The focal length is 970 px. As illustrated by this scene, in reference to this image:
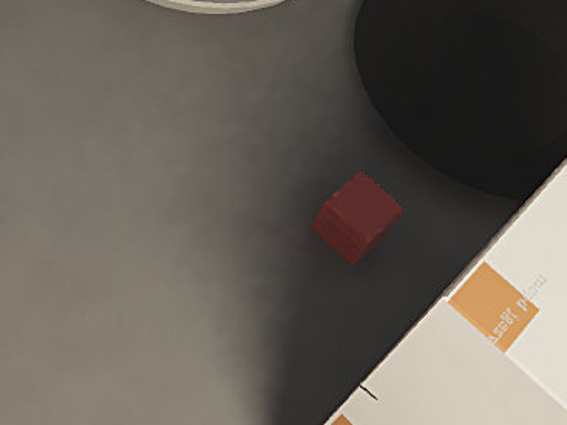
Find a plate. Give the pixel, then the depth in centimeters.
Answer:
[487,68], 54.7 centimeters

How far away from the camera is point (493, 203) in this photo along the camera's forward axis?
1.669 ft

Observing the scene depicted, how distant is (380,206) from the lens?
0.46 m

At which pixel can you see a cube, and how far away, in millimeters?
(357,217), 452 millimeters

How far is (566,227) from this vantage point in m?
0.26

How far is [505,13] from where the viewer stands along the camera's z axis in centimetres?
57.0

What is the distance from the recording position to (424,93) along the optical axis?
0.53 metres

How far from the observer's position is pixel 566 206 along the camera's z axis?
26.2cm

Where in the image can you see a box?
(558, 320)

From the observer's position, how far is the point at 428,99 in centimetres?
52.7
